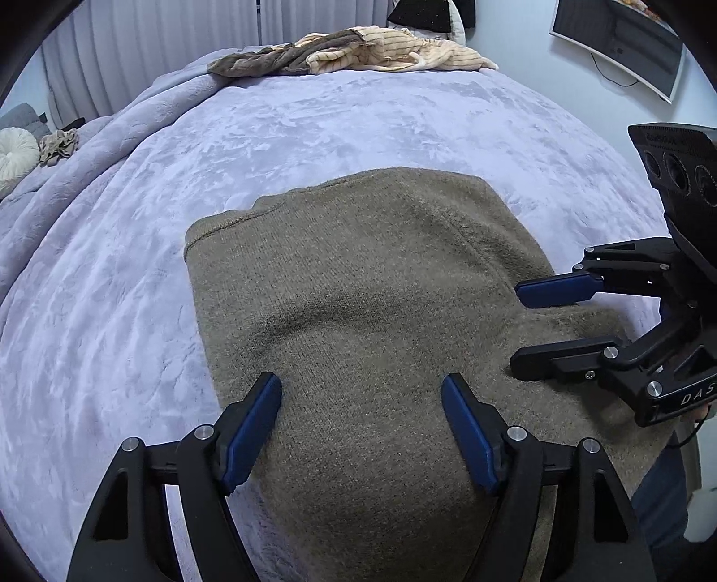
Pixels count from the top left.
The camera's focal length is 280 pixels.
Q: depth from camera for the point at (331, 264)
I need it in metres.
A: Roughly 0.147 metres from the viewpoint.
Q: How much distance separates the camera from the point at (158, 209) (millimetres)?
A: 220 millimetres.
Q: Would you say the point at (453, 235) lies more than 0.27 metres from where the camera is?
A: No
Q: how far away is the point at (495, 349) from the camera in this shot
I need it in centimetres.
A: Close to 13.6 centimetres.
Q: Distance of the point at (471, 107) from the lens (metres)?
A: About 0.348 metres.
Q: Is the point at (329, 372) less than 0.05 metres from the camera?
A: No
